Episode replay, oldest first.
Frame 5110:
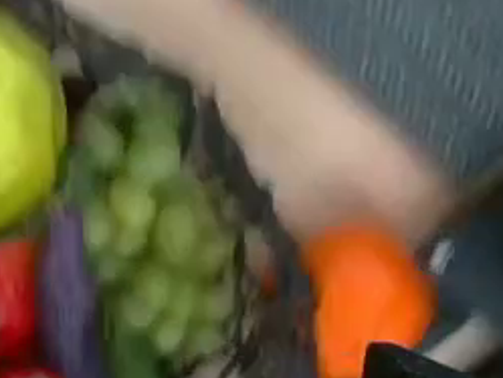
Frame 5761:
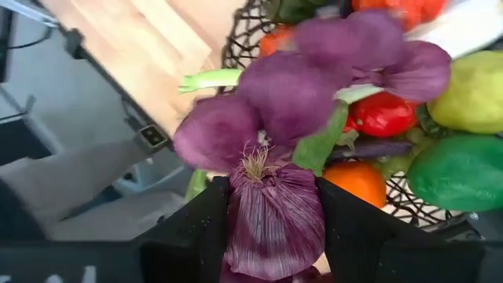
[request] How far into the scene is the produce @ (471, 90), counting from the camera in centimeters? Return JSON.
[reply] {"answer_cm": 20.2}
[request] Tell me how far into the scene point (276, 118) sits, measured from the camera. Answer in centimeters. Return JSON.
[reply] {"answer_cm": 11.5}
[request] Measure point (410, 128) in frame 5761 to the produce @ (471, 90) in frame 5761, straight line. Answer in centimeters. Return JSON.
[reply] {"answer_cm": 7.1}
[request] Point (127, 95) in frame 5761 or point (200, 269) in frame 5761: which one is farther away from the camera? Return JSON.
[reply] {"answer": "point (127, 95) in frame 5761"}
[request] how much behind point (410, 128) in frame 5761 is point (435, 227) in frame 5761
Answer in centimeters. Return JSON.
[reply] {"answer_cm": 9.0}
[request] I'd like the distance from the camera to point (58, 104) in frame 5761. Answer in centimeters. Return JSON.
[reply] {"answer_cm": 186.8}
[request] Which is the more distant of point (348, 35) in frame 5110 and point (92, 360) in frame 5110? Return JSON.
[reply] {"answer": "point (348, 35) in frame 5110"}
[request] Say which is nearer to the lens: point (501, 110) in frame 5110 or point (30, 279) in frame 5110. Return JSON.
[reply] {"answer": "point (30, 279) in frame 5110"}
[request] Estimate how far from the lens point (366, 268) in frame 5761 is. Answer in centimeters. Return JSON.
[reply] {"answer_cm": 6.7}
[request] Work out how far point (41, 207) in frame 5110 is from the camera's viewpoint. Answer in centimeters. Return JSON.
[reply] {"answer_cm": 21.7}
